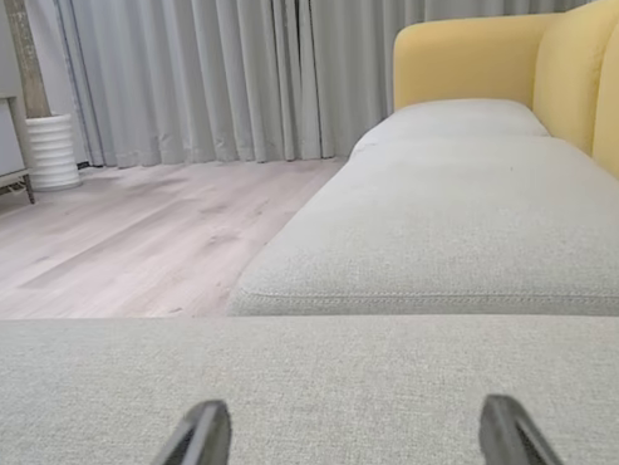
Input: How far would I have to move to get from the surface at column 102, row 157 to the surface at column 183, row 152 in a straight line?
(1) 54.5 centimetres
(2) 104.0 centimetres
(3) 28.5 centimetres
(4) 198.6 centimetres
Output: (1)
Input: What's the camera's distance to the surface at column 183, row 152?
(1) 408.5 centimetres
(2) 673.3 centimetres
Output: (1)
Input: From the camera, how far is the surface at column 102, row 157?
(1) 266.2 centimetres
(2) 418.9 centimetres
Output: (2)
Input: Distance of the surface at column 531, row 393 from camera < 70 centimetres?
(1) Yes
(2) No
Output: (1)
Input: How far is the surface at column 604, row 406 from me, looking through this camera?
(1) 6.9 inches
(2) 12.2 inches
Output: (2)
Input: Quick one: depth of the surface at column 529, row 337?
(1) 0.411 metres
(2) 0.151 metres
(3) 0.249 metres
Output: (1)
